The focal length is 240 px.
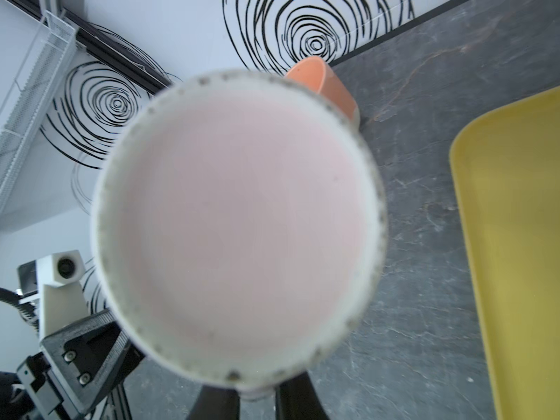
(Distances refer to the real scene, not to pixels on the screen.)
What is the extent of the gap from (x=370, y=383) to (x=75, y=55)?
0.812m

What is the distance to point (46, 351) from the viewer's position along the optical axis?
171 mm

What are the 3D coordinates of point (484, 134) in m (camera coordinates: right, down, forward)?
(0.174, -0.060, 0.220)

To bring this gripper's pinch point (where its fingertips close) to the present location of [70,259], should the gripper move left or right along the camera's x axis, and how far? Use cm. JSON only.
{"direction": "left", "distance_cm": 21.3}

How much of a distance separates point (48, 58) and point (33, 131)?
14.8 centimetres

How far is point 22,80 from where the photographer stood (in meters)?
0.420

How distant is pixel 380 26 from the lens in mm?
368

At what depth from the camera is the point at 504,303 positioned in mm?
181

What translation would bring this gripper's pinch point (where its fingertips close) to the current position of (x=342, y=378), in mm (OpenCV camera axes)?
(70, 103, 141)

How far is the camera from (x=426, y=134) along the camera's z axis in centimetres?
26.0

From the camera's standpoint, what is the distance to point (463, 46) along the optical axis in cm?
26.4

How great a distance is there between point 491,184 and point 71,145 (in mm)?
757

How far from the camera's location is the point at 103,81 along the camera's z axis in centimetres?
55.7

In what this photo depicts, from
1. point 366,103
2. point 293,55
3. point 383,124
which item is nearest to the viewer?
point 383,124

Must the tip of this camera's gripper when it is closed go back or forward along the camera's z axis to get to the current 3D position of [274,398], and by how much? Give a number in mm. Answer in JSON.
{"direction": "back", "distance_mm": 34}

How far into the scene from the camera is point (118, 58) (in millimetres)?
559

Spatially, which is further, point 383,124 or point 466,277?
point 383,124

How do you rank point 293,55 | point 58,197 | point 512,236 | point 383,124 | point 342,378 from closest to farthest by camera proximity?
point 512,236, point 342,378, point 383,124, point 293,55, point 58,197

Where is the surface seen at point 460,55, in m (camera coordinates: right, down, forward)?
(0.184, -0.149, 0.263)

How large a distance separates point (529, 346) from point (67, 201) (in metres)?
0.768

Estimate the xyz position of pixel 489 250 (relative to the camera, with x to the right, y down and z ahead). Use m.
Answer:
(0.157, 0.029, 0.195)

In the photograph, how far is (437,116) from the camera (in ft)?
0.845

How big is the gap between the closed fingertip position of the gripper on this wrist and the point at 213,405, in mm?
38

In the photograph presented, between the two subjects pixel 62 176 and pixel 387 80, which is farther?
pixel 62 176

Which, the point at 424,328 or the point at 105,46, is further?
the point at 105,46

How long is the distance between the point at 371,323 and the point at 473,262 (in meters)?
0.096

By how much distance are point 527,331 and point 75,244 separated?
76.0cm
